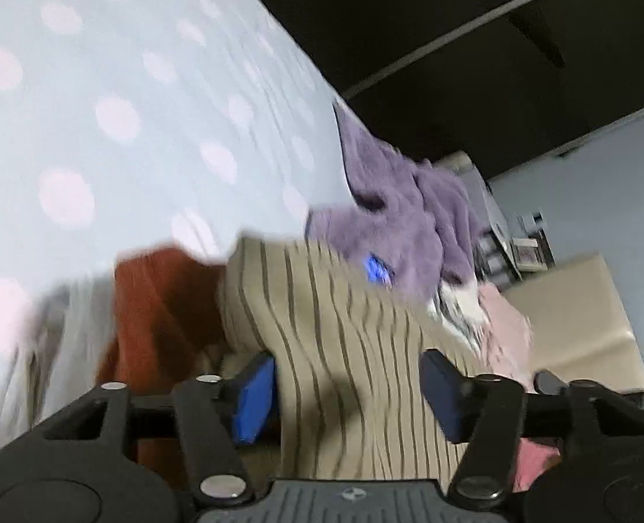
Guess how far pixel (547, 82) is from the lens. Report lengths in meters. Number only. 1.83
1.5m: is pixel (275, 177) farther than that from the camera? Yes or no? no
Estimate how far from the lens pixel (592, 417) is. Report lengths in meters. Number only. 0.07
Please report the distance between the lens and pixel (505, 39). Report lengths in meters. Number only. 1.72
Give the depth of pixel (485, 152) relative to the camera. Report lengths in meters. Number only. 2.16
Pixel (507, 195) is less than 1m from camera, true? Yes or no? no
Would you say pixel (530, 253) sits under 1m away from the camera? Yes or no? no
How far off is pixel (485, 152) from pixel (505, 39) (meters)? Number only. 0.63
